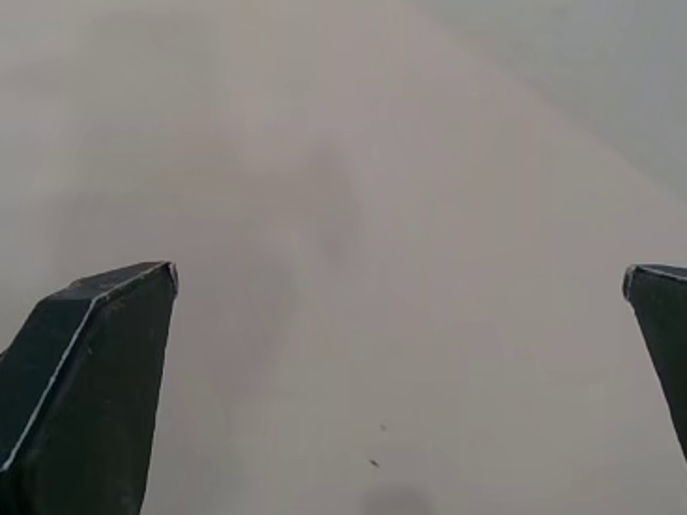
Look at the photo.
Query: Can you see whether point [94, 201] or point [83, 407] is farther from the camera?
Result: Point [94, 201]
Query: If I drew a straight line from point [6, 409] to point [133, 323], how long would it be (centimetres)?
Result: 2.4 centimetres
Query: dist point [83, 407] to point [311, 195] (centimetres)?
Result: 21.7 centimetres
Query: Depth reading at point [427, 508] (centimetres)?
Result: 22.3 centimetres
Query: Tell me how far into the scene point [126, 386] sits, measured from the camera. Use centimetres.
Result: 8.2 centimetres
